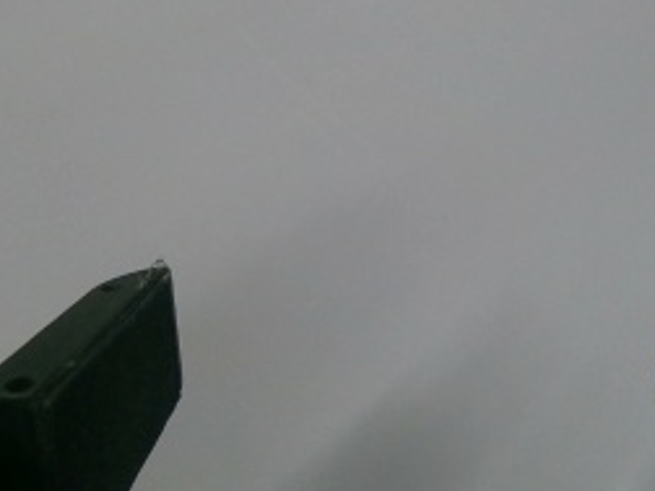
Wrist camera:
Query: Of the spot at <144, 68> and the spot at <573, 159>, which one is farther from the camera?
Result: The spot at <144, 68>
Query: which one is more distant the spot at <352, 128> or the spot at <448, 409>
Result: The spot at <352, 128>
Query: Is the spot at <513, 388> less than 0.29 meters away from where the picture was taken? (yes/no)
Result: Yes
